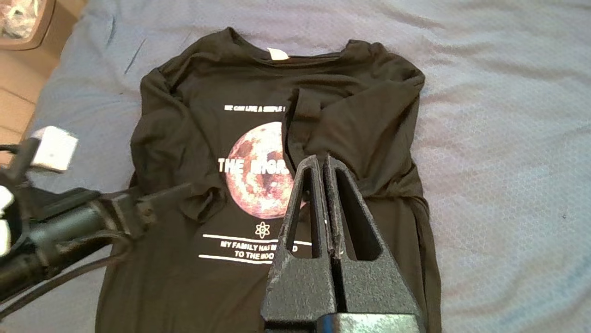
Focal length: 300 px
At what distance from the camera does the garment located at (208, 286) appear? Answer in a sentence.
From the lens, the garment located at (208, 286) is about 38.0 centimetres away.
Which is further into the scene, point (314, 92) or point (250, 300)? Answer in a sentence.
Of point (314, 92) and point (250, 300), the one farther from the camera is point (314, 92).
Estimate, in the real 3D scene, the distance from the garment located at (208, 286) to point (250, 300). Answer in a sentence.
From the garment located at (208, 286) to point (250, 300) it is 5.9 centimetres.
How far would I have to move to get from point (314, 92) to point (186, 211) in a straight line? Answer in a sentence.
The Euclidean distance from point (314, 92) to point (186, 211) measures 24.8 centimetres.
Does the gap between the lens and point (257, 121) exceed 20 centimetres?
yes
